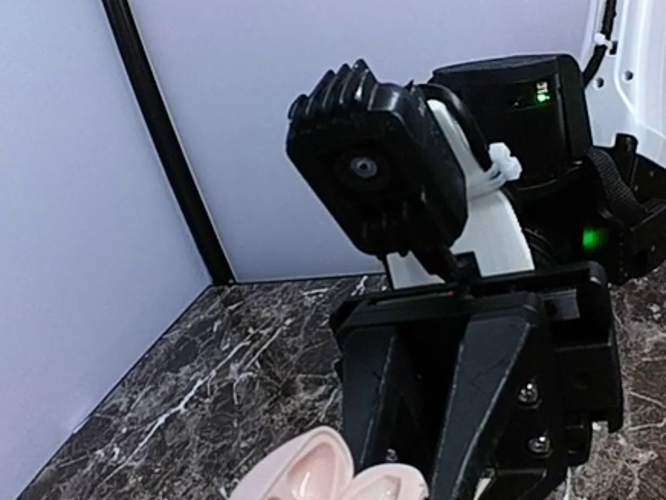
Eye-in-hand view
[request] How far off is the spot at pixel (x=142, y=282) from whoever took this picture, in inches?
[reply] 31.7 in, roughly.
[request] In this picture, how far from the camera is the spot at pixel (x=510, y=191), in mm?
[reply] That's 210 mm.
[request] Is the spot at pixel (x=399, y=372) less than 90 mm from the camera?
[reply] no
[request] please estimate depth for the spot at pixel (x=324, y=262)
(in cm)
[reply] About 87.8 cm from the camera.
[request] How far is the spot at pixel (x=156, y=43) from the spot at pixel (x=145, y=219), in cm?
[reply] They're about 29.0 cm apart.
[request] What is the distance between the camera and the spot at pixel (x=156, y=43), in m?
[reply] The spot at pixel (x=156, y=43) sits about 0.786 m away.
